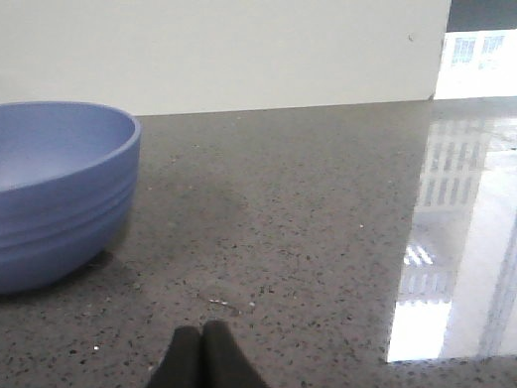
> Give the horizontal offset in the image from the fingertips to the pale periwinkle-blue bowl near (4, 195). I need it in cm. Return JSON. Use signs: + is right.
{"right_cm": -7.5}
> What forward advance puts the fingertips level with the pale periwinkle-blue bowl near (4, 195) (cm)? Return JSON.
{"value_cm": 8.1}
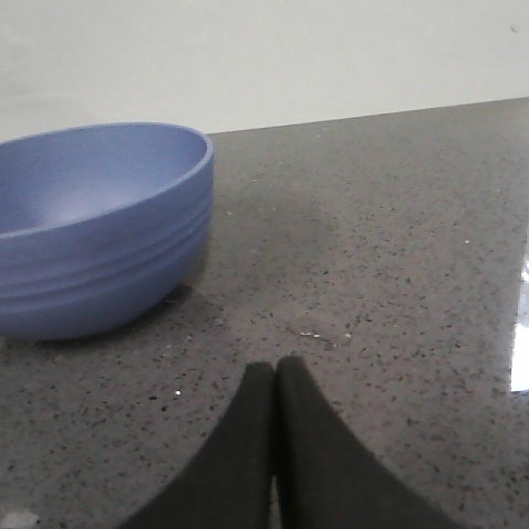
> Give the horizontal offset in the image from the fingertips to the pale periwinkle-blue bowl near (56, 234). I need it in cm. Return JSON. Count right as positive.
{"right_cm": -7.6}
> What forward advance puts the fingertips level with the pale periwinkle-blue bowl near (56, 234) (cm)? Return JSON.
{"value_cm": 8.1}
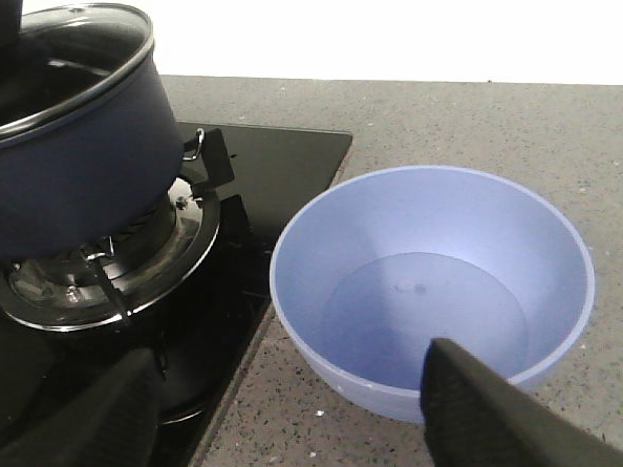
> Give the horizontal offset in the image from the fingertips to the pot near (67, 142). I need it in cm. Return JSON. Use signs: + is right.
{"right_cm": -11.4}
> What forward advance puts the fingertips level with the pot near (67, 142) (cm)? Return JSON.
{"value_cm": 17.3}
